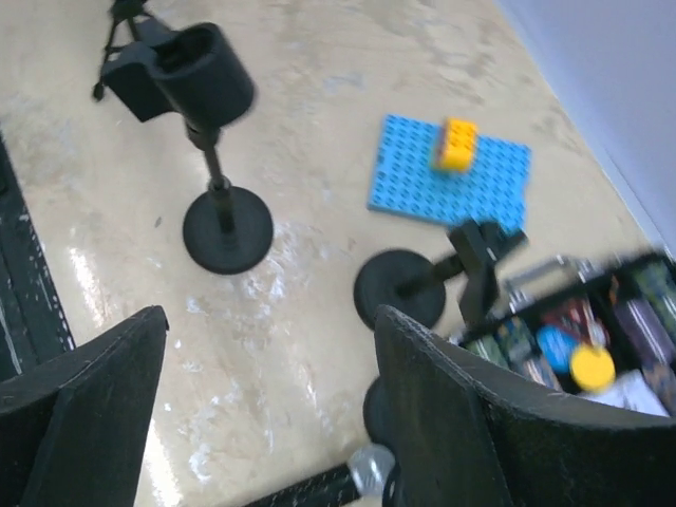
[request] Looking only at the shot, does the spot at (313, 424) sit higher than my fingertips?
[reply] No.
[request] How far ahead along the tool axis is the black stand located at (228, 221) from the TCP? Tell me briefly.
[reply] Approx. 29.5 cm.
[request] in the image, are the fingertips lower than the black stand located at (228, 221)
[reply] Yes.
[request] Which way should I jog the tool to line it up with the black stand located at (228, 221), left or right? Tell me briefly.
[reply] Left, no doubt.
